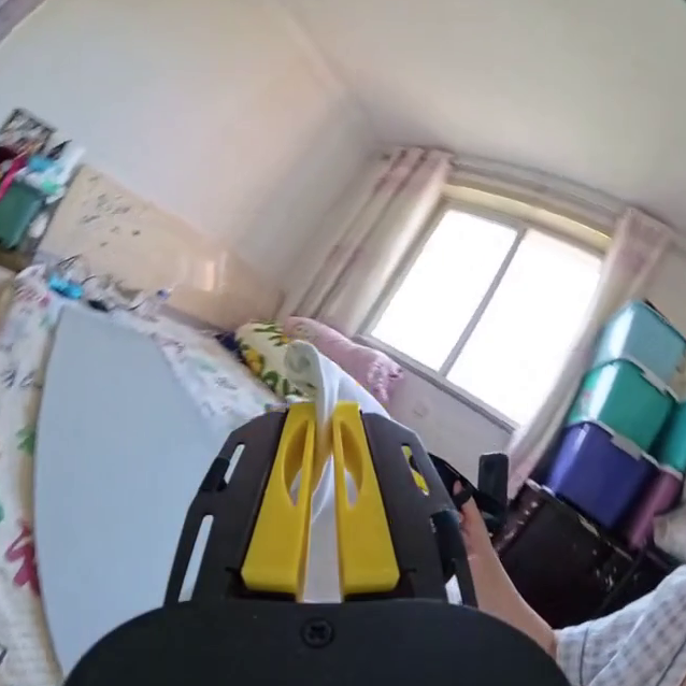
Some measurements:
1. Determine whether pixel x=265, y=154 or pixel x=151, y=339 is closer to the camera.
pixel x=151, y=339
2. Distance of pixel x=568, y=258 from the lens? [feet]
6.3 ft
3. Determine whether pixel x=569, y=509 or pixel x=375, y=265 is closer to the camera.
pixel x=569, y=509
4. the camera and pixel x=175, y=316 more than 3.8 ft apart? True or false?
true
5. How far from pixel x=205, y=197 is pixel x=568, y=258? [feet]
8.9 ft
